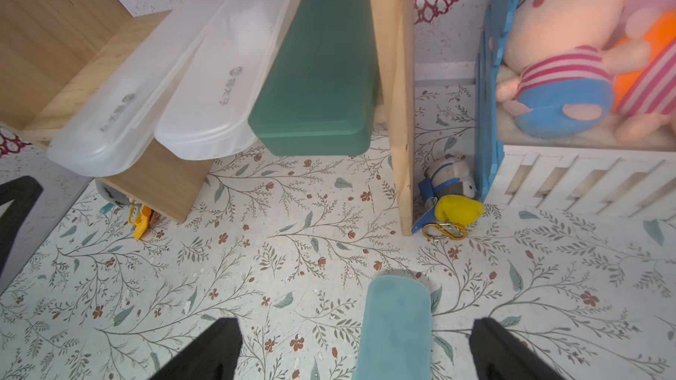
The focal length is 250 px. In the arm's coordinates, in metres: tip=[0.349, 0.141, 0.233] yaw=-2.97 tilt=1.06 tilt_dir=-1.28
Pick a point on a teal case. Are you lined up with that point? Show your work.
Teal case: at (391, 351)
Where the gripper would land, going straight down: (397, 357)
Error right in the picture ≈ -0.005 m
Error up in the picture ≈ 0.005 m
Picture right, in the arm's axes = (cos(yaw), sin(yaw)) = (cos(-2.97), sin(-2.97)) = (-0.985, -0.171)
Picture up, in the arm's axes = (-sin(yaw), cos(yaw)) = (0.171, -0.985)
Move = error right × picture right + error up × picture up = -0.005 × (-0.985, -0.171) + 0.005 × (0.171, -0.985) = (0.006, -0.004) m
Target = tip + move = (0.349, 0.141) + (0.006, -0.004) = (0.355, 0.137) m
Distance to move = √(0.006² + (-0.004)²) = 0.007 m
Lined up (within 0.02 m)? 0.007 < 0.02, so yes
